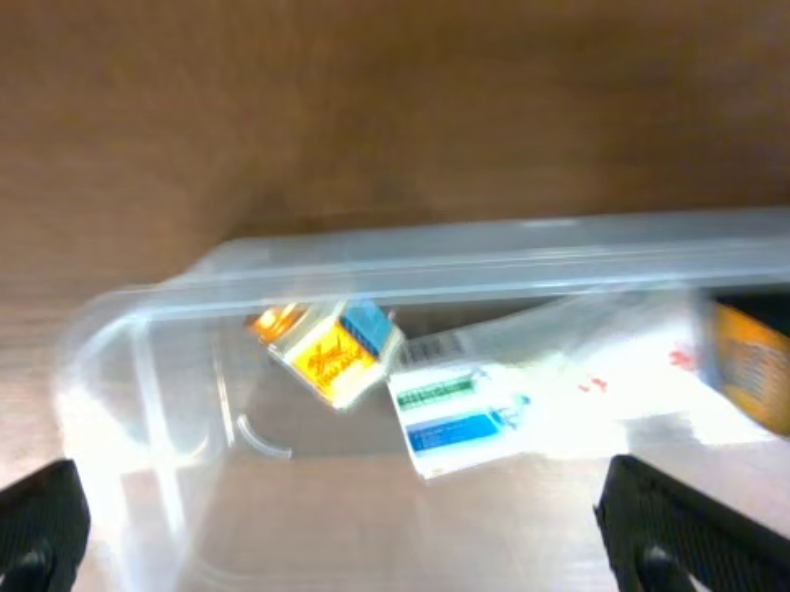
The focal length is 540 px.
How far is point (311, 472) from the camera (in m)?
0.26
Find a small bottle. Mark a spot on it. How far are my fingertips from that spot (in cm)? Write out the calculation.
Where the fingertips would meet: pixel (343, 486), depth ≈ 9.5 cm
Small bottle: pixel (334, 339), depth ≈ 18.4 cm
Ahead = object depth - fingertip depth = 18.4 - 9.5 = 8.9 cm
Right of the fingertips ≈ -0.4 cm
Down from the fingertips ≈ -1.9 cm
Distance = √(ahead² + right² + down²) = √(8.9² + (-0.4)² + (-1.9)²) = 9.1 cm
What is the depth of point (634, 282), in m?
0.23
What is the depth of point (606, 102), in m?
0.20
